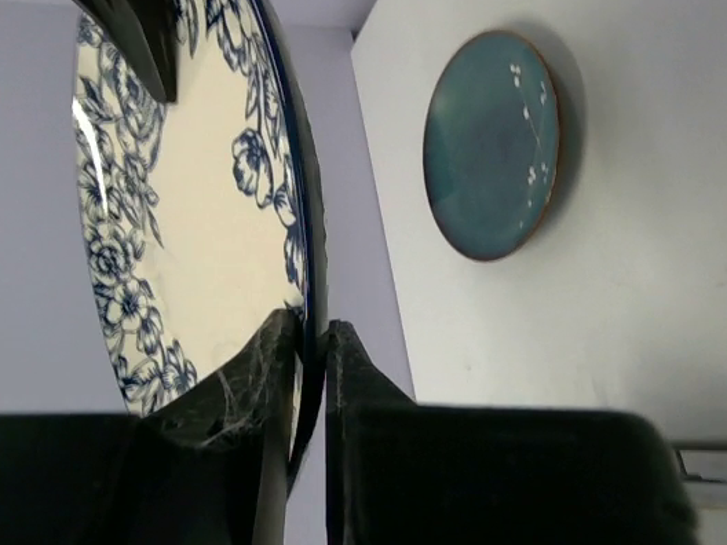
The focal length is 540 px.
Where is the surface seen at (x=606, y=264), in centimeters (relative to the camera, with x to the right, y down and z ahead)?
(18.7, -0.6, 42.5)

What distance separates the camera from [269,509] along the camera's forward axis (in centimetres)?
7.2

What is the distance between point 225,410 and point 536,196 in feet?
1.419

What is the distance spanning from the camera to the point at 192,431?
70 millimetres

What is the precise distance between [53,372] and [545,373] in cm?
52.9

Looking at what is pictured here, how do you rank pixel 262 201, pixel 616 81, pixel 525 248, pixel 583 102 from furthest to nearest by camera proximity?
1. pixel 525 248
2. pixel 583 102
3. pixel 616 81
4. pixel 262 201

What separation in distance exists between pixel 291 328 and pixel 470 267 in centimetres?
48.1

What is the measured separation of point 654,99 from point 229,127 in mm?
329

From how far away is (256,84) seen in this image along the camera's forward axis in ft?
0.483

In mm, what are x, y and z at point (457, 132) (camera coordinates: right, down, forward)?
(99, -148, 578)

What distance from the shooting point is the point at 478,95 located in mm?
543

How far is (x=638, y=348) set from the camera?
1.329 feet

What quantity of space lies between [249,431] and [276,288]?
0.088m

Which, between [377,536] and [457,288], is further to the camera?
[457,288]

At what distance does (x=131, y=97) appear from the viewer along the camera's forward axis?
212 millimetres

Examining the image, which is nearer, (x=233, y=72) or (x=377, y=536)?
(x=377, y=536)

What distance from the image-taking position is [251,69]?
0.149 m

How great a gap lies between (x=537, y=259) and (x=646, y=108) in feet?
0.516

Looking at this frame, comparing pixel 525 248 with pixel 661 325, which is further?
pixel 525 248

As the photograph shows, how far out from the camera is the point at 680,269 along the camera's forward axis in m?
0.370

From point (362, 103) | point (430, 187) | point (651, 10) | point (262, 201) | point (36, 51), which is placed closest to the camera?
point (262, 201)

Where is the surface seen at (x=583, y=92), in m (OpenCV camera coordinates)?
(0.173, -0.142, 0.433)

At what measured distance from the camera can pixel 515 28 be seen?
49.9 centimetres
